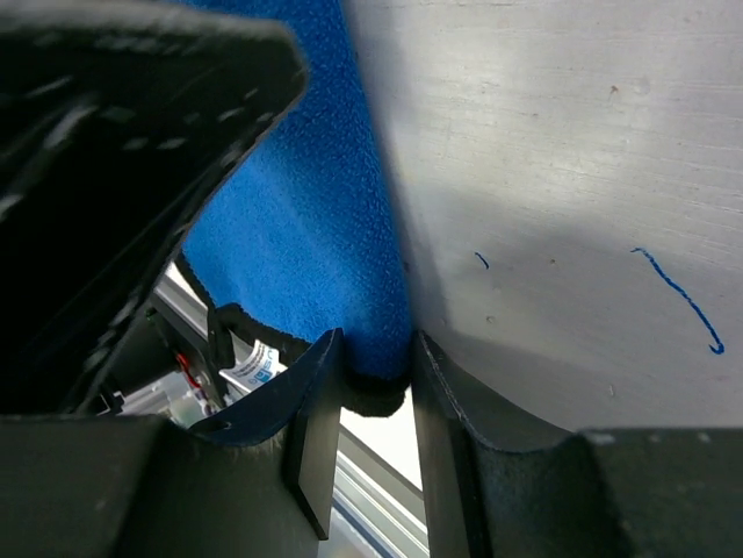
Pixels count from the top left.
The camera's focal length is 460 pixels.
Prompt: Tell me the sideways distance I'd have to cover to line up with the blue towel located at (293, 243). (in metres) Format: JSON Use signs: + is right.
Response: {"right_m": -0.028}

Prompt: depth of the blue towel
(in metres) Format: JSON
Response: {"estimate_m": 0.154}

